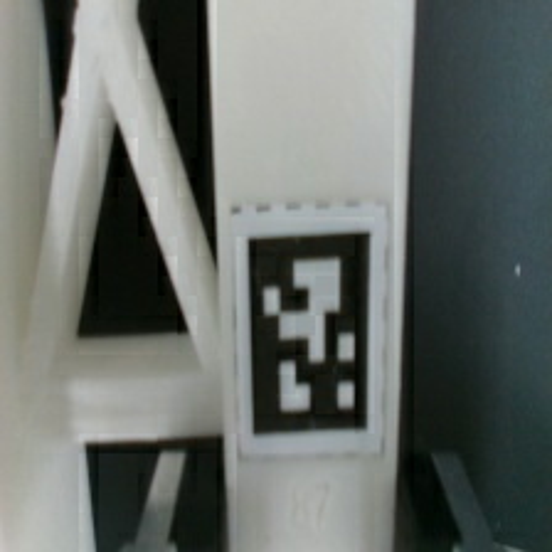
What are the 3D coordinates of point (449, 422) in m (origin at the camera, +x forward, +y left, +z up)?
(0.100, -0.043, -0.022)

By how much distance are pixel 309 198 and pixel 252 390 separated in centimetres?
2.1

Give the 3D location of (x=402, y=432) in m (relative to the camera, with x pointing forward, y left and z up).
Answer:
(0.100, -0.032, -0.023)

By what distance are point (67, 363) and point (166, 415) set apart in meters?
0.020

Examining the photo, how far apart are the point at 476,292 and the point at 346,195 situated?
0.167 ft

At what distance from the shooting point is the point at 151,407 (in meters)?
0.075

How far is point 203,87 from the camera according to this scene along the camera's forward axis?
86 mm

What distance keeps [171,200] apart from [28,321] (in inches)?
1.22

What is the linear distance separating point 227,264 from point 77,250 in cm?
3.2

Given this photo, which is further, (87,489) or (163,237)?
(87,489)

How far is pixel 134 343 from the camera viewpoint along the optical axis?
0.255 feet

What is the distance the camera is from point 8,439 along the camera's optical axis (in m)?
0.071

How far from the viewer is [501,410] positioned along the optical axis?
0.100 m

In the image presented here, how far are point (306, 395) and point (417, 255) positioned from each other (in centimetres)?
4.1

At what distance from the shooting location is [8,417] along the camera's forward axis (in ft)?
0.233

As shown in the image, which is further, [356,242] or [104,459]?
[104,459]

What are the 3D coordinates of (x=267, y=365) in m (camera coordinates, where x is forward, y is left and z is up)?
(0.065, 0.002, -0.009)

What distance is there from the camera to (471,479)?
0.337ft

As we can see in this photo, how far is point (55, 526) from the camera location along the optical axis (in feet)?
0.283

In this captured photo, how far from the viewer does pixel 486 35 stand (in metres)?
0.085

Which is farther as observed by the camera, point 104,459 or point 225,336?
point 104,459
